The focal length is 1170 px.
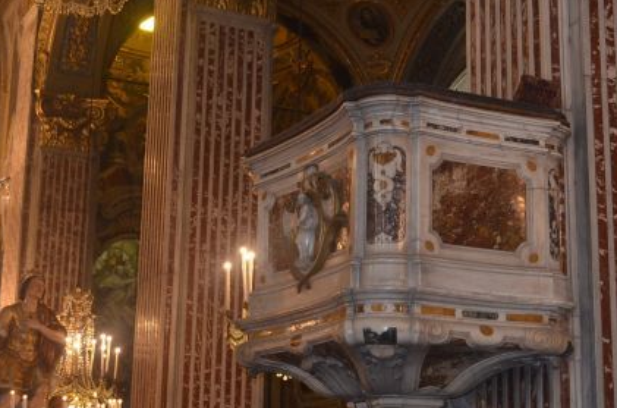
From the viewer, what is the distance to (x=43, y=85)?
16.2 m

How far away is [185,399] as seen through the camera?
9959 mm

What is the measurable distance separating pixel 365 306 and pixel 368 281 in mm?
117

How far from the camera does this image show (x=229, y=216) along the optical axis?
10.5 m

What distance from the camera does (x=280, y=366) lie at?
641 cm

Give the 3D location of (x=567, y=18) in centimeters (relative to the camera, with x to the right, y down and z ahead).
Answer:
(143, -102, 635)

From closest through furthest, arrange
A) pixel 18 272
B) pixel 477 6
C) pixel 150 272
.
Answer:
1. pixel 477 6
2. pixel 150 272
3. pixel 18 272

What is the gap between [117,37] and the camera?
55.5 ft

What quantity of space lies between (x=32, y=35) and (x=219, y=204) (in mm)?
7113

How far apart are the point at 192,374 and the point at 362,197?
4.82 meters

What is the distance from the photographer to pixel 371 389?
5884 mm

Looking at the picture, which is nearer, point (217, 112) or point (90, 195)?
point (217, 112)

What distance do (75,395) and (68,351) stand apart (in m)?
0.77

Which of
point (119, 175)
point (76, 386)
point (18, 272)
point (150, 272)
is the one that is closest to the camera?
point (150, 272)

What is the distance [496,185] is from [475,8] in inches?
69.0

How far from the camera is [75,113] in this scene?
16284mm

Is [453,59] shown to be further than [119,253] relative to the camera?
No

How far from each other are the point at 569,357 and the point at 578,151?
1.07 meters

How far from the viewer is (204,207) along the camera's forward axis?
34.3 feet

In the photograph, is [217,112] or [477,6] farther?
[217,112]

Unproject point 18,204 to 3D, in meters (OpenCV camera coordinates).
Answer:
(-4.02, 0.01, 16.31)

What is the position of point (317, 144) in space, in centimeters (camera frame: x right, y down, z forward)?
(5, -31, 611)

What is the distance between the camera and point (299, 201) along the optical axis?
6.19 meters
